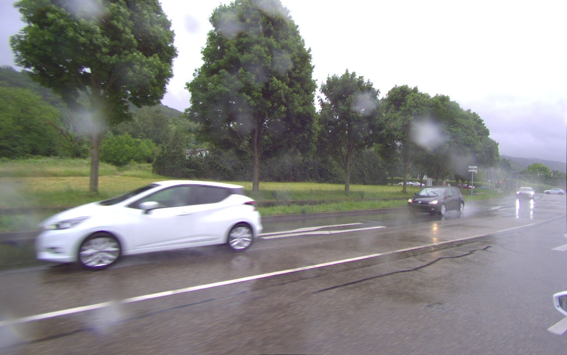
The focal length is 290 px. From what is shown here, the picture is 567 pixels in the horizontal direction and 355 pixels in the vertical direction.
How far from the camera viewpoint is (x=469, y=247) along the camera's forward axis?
7.49 m

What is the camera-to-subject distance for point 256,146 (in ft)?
63.9

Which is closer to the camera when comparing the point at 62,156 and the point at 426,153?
the point at 426,153

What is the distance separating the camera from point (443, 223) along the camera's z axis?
11.6 metres

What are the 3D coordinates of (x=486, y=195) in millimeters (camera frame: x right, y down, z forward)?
(22498, 1751, 32561)

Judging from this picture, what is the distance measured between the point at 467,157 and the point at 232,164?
35.8 metres

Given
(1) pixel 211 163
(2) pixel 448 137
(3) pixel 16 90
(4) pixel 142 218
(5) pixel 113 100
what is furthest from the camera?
(3) pixel 16 90

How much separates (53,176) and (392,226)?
2941 cm

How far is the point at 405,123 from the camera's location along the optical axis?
28.5 metres

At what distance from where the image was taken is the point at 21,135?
54714 mm

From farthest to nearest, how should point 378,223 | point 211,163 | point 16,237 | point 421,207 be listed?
point 211,163
point 421,207
point 378,223
point 16,237

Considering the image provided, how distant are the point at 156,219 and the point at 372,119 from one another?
19.8 meters

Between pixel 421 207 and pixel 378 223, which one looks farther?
pixel 421 207

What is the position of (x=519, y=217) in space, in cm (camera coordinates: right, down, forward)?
(1143, 177, 1421)

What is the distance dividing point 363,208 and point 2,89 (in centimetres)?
6818

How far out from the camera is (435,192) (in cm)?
1729

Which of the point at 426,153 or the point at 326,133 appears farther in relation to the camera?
the point at 426,153

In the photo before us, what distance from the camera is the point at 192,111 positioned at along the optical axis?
1920 cm

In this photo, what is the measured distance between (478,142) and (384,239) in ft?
135

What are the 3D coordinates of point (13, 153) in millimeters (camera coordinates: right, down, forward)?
(-46013, -4141, 49163)

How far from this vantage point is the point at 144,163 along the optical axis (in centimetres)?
5092

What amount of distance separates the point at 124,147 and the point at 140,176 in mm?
24153

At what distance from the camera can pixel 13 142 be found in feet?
164
